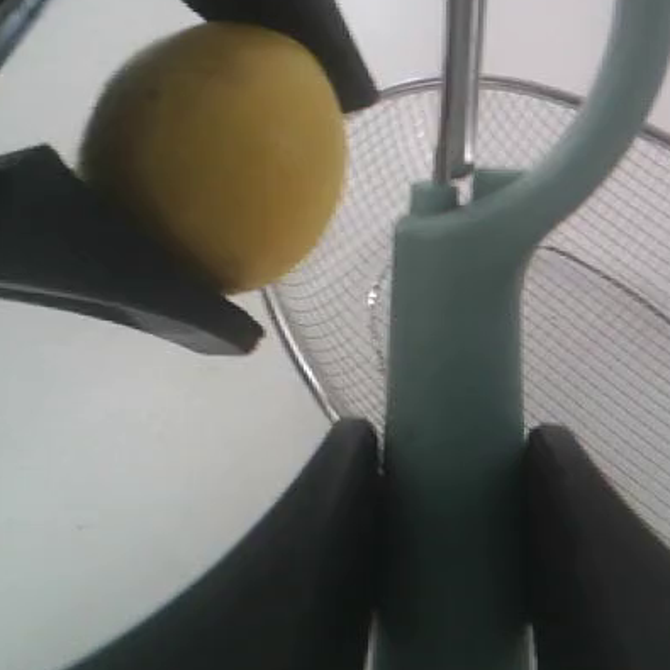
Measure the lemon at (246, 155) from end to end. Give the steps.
True size ≈ 5.2 cm
Edges: (130, 61), (328, 221)
Size in pixels = √((328 − 130)² + (221 − 61)²) = 255 px
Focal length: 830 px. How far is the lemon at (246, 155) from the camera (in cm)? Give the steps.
Depth = focal length × true size ÷ size in pixels = 830 × 5.2 ÷ 255 = 16.9 cm
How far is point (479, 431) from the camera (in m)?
0.105
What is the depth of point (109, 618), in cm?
30.9
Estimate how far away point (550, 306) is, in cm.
41.0
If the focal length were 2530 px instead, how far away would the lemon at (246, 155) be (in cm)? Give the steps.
Depth = focal length × true size ÷ size in pixels = 2530 × 5.2 ÷ 255 = 51.6 cm
